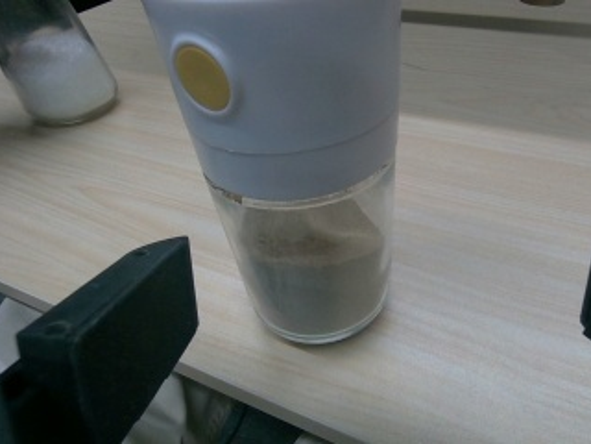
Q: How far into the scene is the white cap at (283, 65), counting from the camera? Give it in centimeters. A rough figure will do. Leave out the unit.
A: 7
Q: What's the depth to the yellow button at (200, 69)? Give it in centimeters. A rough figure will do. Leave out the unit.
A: 7
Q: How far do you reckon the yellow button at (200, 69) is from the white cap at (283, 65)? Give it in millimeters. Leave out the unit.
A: 15
